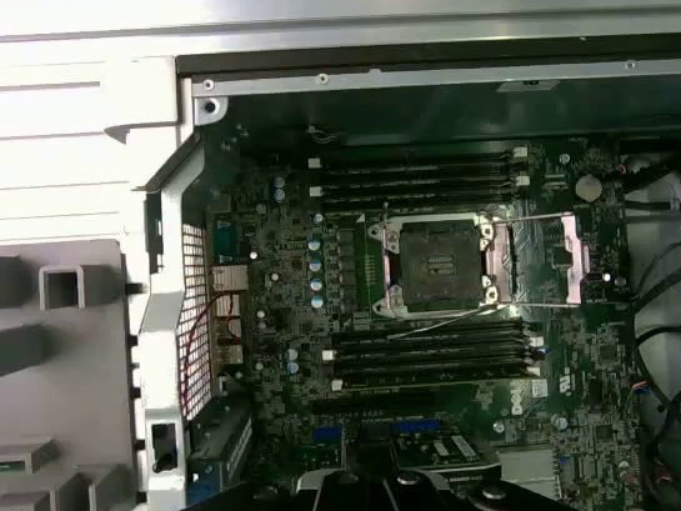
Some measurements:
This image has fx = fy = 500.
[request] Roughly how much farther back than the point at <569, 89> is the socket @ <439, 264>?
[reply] Subtracting the depth of the point at <569, 89> from that of the socket @ <439, 264> gives 12 cm.
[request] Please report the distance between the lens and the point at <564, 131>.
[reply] Measured from the camera, the point at <564, 131> is 36 cm away.
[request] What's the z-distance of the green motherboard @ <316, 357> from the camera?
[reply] The photo places the green motherboard @ <316, 357> at a depth of 36 cm.
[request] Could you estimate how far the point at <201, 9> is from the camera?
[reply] The z-distance from the camera to the point at <201, 9> is 38 cm.
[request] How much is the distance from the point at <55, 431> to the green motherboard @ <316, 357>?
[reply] Measured point to point, the point at <55, 431> and the green motherboard @ <316, 357> are 21 cm apart.
